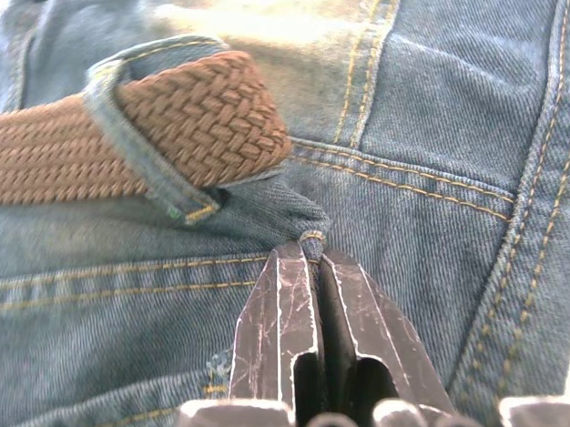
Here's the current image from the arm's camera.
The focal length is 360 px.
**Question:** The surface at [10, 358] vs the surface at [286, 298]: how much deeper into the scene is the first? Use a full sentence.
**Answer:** Relative to the surface at [286, 298], the surface at [10, 358] is further back by 1.6 inches.

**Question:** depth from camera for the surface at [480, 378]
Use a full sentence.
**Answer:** The depth of the surface at [480, 378] is 3.2 inches.

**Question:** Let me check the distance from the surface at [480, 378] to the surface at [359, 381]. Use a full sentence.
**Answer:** The 3D distance between the surface at [480, 378] and the surface at [359, 381] comes to 1.5 inches.

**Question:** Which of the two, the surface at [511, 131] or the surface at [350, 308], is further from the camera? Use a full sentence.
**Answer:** Given the surface at [511, 131] and the surface at [350, 308], the farther one from the lens is the surface at [511, 131].

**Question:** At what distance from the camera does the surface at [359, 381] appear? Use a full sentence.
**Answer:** The surface at [359, 381] is at a depth of 2.4 inches.

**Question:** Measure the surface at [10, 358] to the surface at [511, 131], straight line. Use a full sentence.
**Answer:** The actual distance between the surface at [10, 358] and the surface at [511, 131] is close to 6.5 inches.

